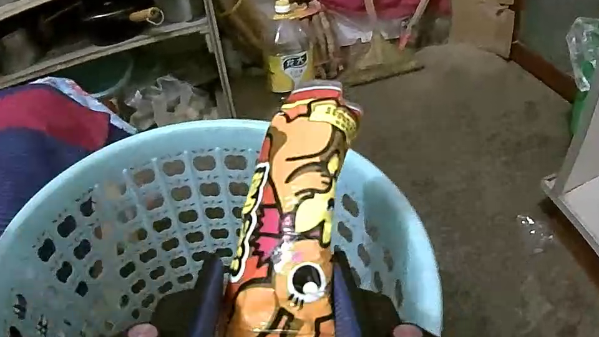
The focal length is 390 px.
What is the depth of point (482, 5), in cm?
135.1
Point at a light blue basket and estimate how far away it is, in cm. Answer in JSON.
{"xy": [127, 223], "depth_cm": 27.9}
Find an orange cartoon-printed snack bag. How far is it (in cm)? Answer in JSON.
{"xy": [279, 304], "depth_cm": 10.3}
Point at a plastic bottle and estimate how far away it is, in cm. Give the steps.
Position in the image: (290, 60)
Edges: (267, 46), (310, 46)
Size in pixels = 310 - 267 = 43 px
Real size: about 13.6 cm
Depth = focal length * real size / size in pixels = 390 * 13.6 / 43 = 123.3 cm
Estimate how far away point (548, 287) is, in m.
0.617
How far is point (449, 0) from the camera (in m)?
1.398
